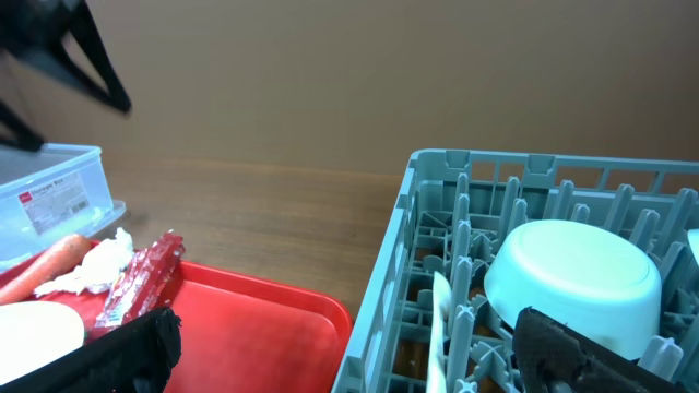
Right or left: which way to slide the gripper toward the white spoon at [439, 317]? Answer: right
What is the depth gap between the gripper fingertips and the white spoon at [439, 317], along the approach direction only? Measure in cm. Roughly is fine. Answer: approx. 15 centimetres
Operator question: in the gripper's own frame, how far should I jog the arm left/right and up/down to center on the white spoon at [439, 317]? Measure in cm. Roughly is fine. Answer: right 7 centimetres / down 14 centimetres
